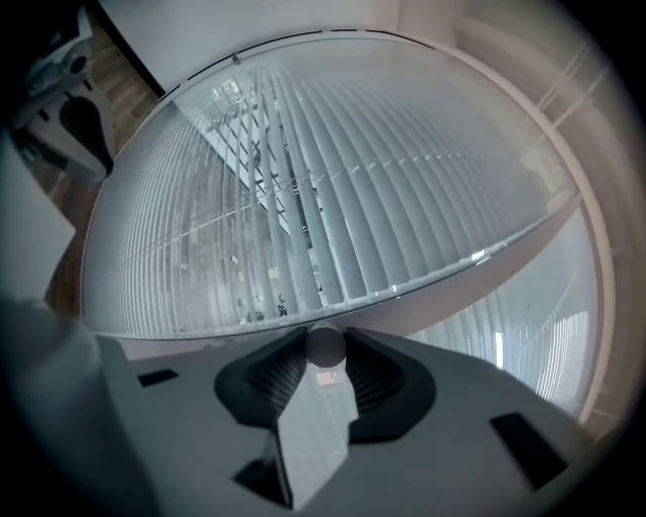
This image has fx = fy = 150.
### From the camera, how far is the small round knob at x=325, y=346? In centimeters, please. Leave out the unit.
10

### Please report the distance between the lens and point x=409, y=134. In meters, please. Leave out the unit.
0.18

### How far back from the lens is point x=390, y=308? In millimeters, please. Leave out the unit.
110

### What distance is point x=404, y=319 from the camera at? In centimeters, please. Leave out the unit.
11

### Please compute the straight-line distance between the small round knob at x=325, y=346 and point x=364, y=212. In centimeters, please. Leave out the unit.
14

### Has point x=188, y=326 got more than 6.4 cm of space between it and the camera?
yes

